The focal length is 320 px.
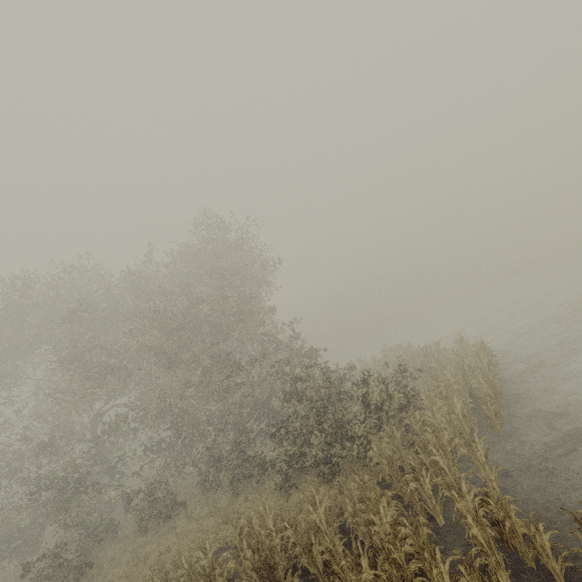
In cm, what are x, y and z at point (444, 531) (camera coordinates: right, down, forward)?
(408, 640, 854)

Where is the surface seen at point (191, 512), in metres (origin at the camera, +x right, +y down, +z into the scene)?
(-5.20, 11.64, 17.12)

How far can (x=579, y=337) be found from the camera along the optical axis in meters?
16.8

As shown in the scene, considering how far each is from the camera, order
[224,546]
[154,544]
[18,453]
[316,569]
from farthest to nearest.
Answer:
[18,453] → [154,544] → [224,546] → [316,569]

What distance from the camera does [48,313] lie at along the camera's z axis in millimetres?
22774

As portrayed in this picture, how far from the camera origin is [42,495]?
15.9 meters

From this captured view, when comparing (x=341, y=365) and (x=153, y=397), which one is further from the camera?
(x=341, y=365)

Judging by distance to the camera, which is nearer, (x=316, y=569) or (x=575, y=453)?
(x=316, y=569)

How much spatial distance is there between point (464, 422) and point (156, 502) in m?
16.4

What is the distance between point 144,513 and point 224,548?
6.27 m

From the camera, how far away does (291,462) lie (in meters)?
14.3

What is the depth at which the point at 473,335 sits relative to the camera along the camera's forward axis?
27.9 metres

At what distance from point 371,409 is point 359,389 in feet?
4.39

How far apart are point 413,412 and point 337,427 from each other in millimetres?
3122

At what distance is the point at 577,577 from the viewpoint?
19.7 ft

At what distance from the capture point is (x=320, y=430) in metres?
13.2

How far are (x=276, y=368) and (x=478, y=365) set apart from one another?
393 inches

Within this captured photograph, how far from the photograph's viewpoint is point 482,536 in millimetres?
6692

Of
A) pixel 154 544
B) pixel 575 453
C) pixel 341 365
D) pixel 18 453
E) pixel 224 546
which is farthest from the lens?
pixel 341 365

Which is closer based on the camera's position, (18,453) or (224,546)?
(224,546)
